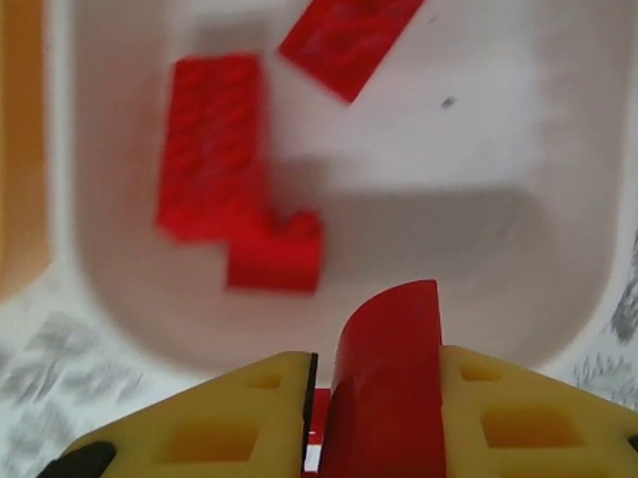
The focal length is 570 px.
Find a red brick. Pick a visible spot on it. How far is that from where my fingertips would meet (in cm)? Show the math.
Where the fingertips would meet: at (369, 374), depth ≈ 9.3 cm
Red brick: at (391, 327), depth ≈ 8.3 cm
Forward = object depth - fingertip depth = 8.3 - 9.3 = -1.0 cm
Right of the fingertips ≈ 0.3 cm
Down from the fingertips ≈ -1.1 cm
Straight-line distance = √(forward² + right² + down²) = √((-1.0)² + 0.3² + (-1.1)²) = 1.5 cm
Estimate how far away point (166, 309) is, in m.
0.176
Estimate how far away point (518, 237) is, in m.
0.210
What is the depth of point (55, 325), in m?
0.228
